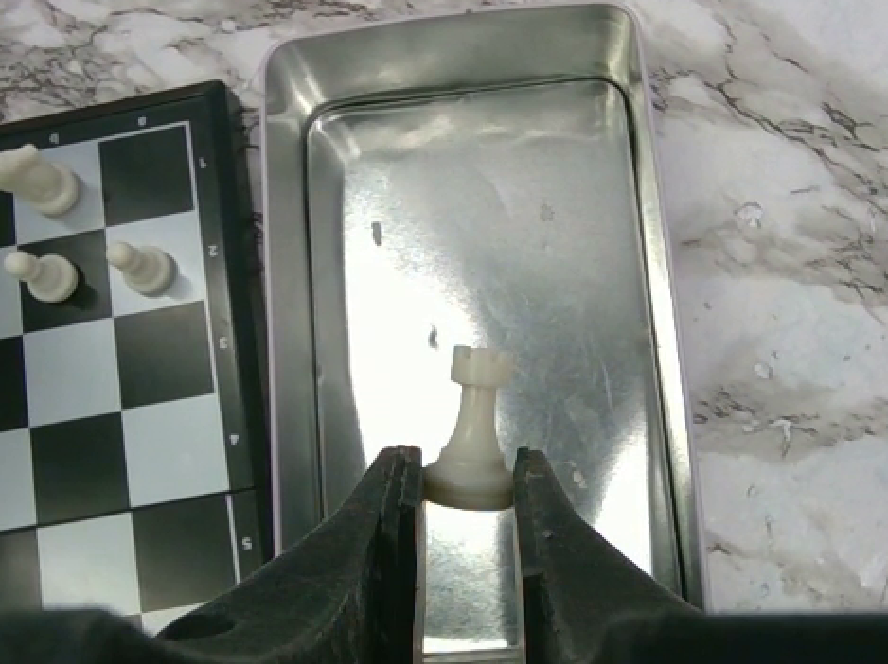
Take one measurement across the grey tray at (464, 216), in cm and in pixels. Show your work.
Real size ≈ 13.5 cm
Edge pixels: (269, 326), (670, 302)
Size in the image = √((670 - 269)² + (326 - 302)²) = 402 px
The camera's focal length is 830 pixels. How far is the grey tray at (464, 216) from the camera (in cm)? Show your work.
Depth = focal length · real size / size in the image = 830 · 13.5 / 402 = 27.9 cm
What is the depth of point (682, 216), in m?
0.281
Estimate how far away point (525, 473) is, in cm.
12.7
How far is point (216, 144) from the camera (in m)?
0.280
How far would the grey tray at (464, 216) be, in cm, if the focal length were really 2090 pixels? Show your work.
Depth = focal length · real size / size in the image = 2090 · 13.5 / 402 = 70.2 cm
